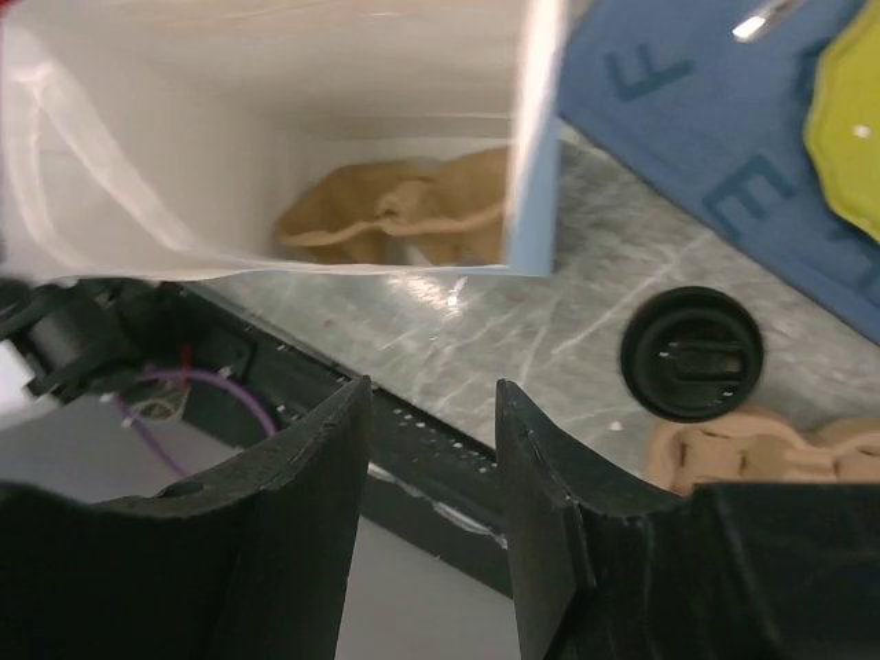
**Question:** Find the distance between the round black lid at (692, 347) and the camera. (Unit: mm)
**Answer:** 331 mm

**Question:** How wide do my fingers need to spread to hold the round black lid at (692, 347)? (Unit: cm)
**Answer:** 8.4 cm

